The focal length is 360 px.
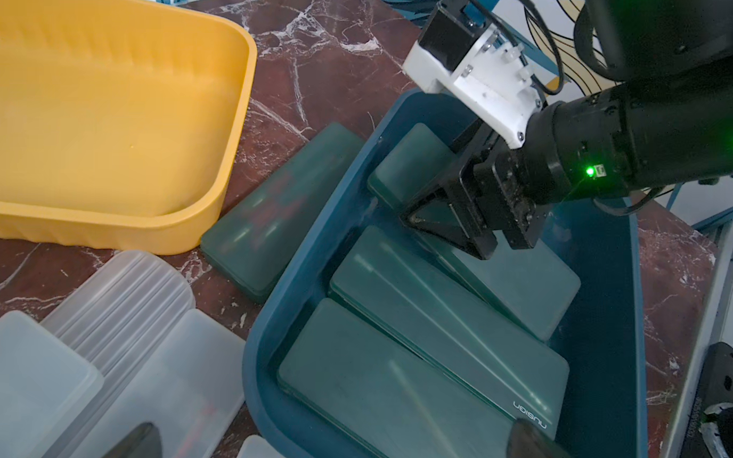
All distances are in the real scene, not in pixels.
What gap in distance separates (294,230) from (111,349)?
15.9 centimetres

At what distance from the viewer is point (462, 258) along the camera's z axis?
1.056ft

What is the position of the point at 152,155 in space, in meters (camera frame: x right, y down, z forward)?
(-0.211, -0.067, 0.332)

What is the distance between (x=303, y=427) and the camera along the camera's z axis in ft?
0.789

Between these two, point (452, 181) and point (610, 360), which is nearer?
point (452, 181)

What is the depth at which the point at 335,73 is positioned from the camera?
48.4cm

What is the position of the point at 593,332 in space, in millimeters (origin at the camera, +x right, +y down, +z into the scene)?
(193, 84, 329)

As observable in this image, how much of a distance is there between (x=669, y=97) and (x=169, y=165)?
0.367 meters

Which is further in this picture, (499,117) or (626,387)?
(626,387)

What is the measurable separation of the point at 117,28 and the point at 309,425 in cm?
40.8

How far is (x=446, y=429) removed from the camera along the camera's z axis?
255 millimetres

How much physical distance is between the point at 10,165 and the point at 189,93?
17.7 cm

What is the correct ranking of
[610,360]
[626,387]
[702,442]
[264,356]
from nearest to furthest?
[264,356], [626,387], [610,360], [702,442]

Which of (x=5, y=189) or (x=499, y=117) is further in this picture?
(x=5, y=189)

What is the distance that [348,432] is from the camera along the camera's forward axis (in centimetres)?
23.9

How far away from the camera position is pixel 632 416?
0.257 m

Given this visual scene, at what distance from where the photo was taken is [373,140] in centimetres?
32.5

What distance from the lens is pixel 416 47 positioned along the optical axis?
0.232 m

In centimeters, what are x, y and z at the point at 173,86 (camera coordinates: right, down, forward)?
(-21.9, -15.1, 38.5)

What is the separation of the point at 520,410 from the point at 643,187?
164 mm

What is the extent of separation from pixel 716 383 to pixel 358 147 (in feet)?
1.315

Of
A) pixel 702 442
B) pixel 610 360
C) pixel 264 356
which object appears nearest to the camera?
pixel 264 356

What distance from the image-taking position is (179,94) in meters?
0.382
